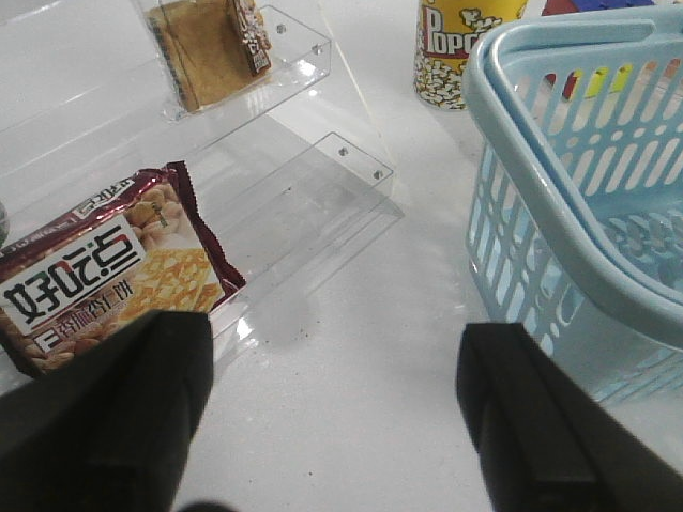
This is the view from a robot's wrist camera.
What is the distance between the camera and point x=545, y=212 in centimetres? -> 24.6 centimetres
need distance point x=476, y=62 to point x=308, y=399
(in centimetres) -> 25.0 centimetres
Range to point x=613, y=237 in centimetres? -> 46.0 centimetres
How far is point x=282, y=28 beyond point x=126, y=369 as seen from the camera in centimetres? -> 34.0 centimetres
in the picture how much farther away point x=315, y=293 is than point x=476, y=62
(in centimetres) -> 12.6 centimetres
